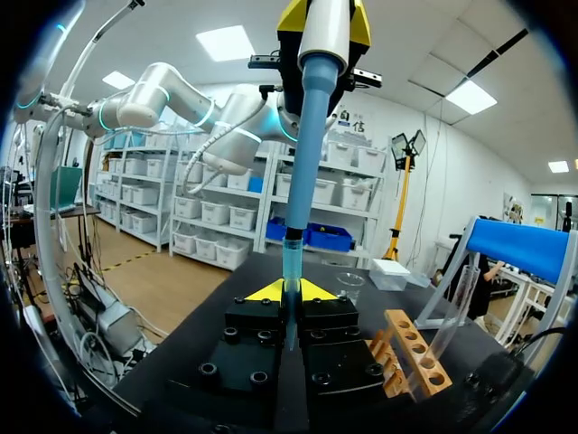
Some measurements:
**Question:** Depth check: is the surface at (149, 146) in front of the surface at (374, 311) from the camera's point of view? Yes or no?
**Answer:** no

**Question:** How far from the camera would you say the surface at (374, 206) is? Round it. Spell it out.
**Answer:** two hundred sixteen centimetres

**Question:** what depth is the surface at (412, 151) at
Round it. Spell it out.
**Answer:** one hundred fifty-five centimetres

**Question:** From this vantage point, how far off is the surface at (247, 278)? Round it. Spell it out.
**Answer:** forty-nine centimetres

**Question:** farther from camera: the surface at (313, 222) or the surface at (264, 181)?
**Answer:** the surface at (313, 222)

